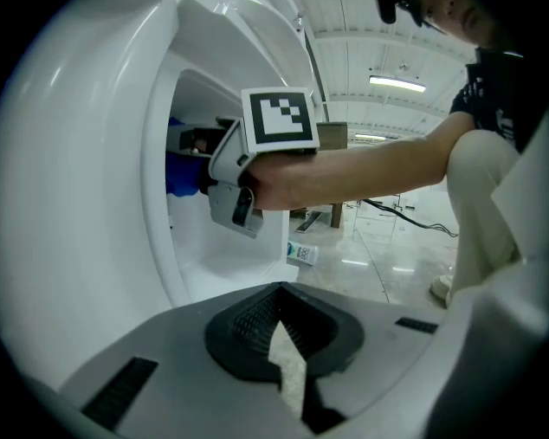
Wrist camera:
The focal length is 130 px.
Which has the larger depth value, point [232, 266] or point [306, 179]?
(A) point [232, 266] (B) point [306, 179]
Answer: A
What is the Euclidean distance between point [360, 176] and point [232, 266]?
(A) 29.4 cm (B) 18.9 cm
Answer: A
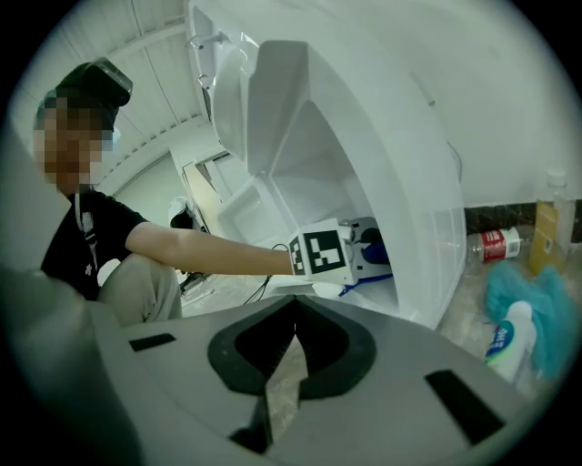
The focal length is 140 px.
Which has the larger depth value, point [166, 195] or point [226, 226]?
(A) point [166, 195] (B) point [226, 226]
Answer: A
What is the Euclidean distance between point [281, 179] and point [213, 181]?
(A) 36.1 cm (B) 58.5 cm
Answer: B
